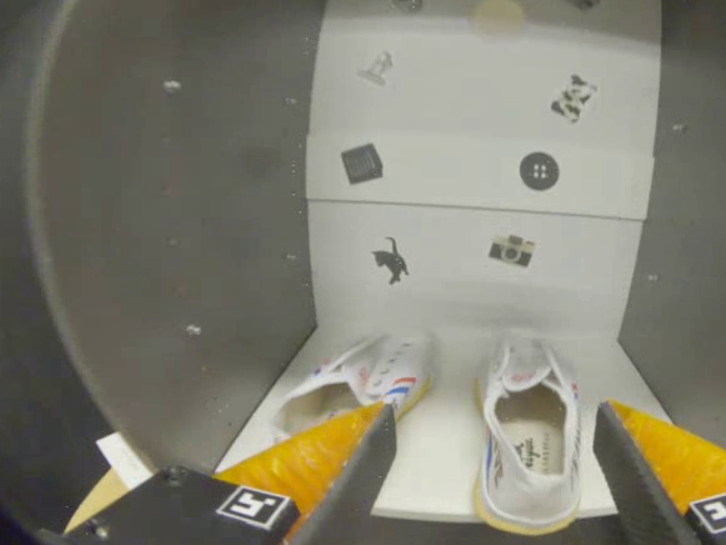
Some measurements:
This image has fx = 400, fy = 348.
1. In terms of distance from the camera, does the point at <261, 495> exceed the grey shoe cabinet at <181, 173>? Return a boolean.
false
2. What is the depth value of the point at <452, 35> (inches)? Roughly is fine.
I'd say 12 inches.
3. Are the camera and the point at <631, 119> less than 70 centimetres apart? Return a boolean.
true
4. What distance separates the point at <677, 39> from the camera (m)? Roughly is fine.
0.22 metres or so.
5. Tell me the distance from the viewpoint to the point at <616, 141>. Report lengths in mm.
304 millimetres.
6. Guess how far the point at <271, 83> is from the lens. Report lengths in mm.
I'd estimate 300 millimetres.
